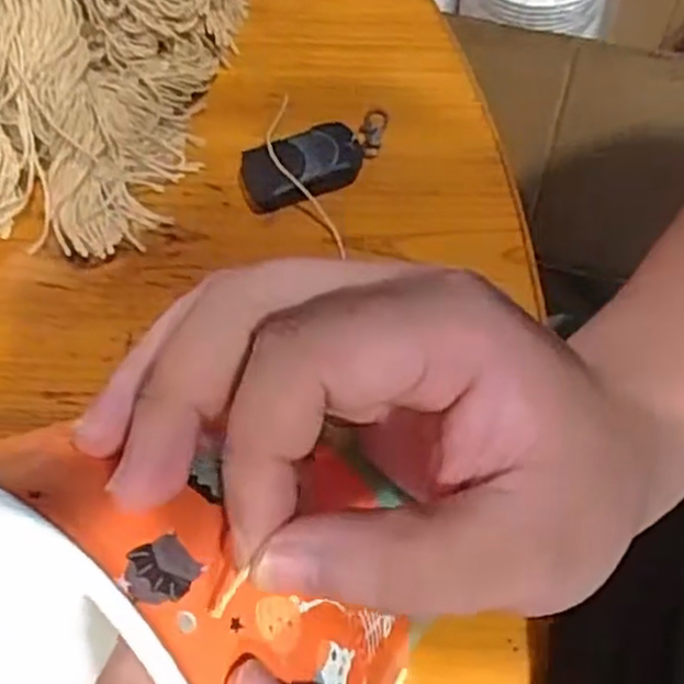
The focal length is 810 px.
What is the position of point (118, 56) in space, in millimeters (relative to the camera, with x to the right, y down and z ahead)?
(-119, -153, 445)

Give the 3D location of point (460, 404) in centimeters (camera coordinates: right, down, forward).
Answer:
(2.8, 1.5, 18.9)

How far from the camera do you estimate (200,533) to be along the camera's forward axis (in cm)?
19.4

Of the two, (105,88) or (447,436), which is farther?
(105,88)

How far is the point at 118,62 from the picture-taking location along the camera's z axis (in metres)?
0.45

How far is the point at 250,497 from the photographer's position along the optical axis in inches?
6.88

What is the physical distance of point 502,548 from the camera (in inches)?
7.09

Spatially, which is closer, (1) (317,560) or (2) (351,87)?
(1) (317,560)

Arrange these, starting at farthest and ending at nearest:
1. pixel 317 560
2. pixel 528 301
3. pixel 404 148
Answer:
pixel 404 148 > pixel 528 301 > pixel 317 560

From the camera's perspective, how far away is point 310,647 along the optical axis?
20.3 centimetres

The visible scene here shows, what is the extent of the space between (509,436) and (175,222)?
0.29m

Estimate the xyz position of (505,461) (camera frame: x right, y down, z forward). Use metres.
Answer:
(0.038, 0.028, 0.188)

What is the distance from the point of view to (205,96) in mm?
463

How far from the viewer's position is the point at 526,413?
7.32 inches

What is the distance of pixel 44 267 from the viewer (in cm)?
43.0

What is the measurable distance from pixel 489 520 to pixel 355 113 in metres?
0.32

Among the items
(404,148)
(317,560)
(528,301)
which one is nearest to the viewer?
(317,560)

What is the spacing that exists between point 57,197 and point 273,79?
13.8 cm

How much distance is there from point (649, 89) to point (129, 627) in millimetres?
527

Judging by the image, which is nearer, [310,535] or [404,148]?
[310,535]

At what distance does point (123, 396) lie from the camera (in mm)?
205

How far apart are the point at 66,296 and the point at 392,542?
0.30 m

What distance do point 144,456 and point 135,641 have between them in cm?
4.1
